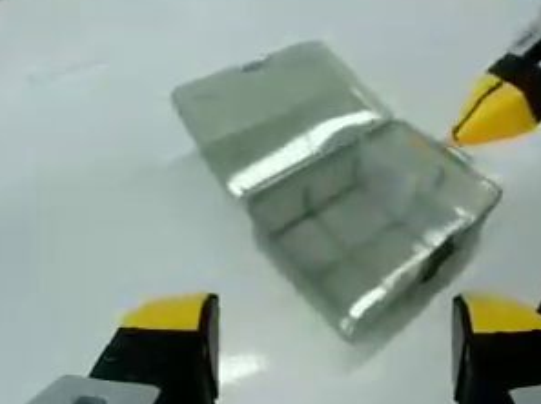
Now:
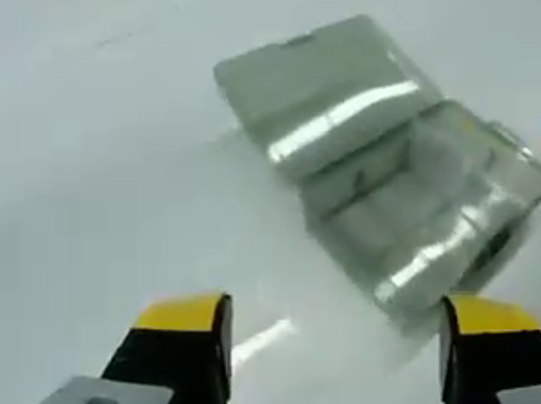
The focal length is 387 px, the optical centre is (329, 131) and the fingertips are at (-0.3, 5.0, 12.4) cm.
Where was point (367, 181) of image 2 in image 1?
[315, 200]
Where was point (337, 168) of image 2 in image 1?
[286, 187]
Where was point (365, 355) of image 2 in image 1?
[317, 365]
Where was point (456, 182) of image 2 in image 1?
[402, 199]
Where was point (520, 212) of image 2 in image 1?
[466, 226]
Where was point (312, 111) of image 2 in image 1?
[264, 133]
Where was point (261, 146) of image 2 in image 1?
[214, 167]
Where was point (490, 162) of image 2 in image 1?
[440, 180]
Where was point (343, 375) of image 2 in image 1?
[294, 383]
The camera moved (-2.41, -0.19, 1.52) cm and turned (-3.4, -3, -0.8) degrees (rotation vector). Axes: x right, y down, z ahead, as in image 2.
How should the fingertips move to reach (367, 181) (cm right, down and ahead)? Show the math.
Match in image 1: (315, 200)
Lens distortion: small
With the camera's turn undone = (315, 200) rotated by (3.4, 3, 0.8) degrees = (335, 176)
Parallax in x = 335 − 367 = -32 px
Pixels from centre = 335 − 329 = 6 px
Depth = (focal length × move right − pixels from centre × move ahead) ÷ parallax = (387 × (-2.41) − 6 × 1.52) ÷ (-32) = (-932.67 − 9.12) ÷ (-32) = -941.79 ÷ (-32) = 29.4 cm
Right of the camera = (x − centre x) × depth ÷ focal length = (367 − 329) × 29.4 ÷ 387 = 2.9 cm
Down from the camera = (y − centre y) × depth ÷ focal length = (181 − 131) × 29.4 ÷ 387 = 3.8 cm
Offset = (right, down, depth) − fingertips = (2.9, 3.8, 29.4) − (-0.3, 5.0, 12.4) = (3.2, -1.2, 17.0) cm
If I closed now, would that point be between the fingertips? no
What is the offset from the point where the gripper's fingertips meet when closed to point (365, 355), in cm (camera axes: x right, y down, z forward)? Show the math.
Match in image 1: (317, 365)
Lens distortion: too large to triangulate
Depth ≈ 21.1 cm
Right of the camera ≈ 2.2 cm
Down from the camera ≈ 14.0 cm
Offset = (right, down, depth) − fingertips = (2.2, 14.0, 21.1) − (-0.3, 5.0, 12.4) = (2.5, 9.0, 8.7) cm
If I closed now, would that point be between the fingertips? no
